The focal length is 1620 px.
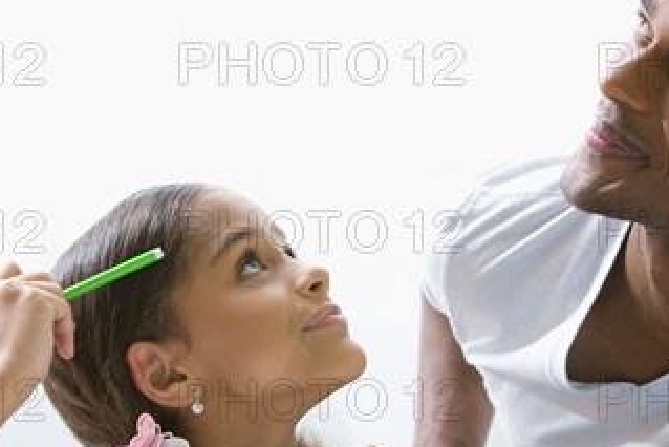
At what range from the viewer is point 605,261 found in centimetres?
154

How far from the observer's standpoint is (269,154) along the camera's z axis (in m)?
1.91

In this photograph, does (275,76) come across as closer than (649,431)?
No

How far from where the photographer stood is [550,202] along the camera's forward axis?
161 cm

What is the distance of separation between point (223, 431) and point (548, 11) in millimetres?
814

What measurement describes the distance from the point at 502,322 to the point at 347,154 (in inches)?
16.3

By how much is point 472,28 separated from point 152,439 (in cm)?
82

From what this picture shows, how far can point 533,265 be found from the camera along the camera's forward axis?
159 cm

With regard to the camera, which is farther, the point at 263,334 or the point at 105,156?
the point at 105,156

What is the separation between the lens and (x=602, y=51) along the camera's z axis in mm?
1927

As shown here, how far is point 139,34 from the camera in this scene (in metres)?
1.88

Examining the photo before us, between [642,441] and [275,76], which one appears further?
[275,76]

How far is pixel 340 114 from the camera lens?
6.33 ft

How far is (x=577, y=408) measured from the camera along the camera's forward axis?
4.85ft

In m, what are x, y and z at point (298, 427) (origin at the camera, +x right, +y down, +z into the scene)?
(-0.03, 0.19, 1.52)

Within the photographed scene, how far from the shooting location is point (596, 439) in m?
1.47

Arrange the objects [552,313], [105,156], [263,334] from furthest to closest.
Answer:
1. [105,156]
2. [552,313]
3. [263,334]

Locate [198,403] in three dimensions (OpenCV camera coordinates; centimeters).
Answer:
(-11, 15, 131)

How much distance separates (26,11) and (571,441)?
0.81 meters

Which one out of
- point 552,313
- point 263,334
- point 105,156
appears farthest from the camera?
point 105,156

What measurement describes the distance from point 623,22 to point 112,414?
0.88m

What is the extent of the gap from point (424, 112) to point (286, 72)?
0.17 meters

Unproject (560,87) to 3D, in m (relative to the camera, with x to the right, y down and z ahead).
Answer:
(0.27, -0.16, 1.95)
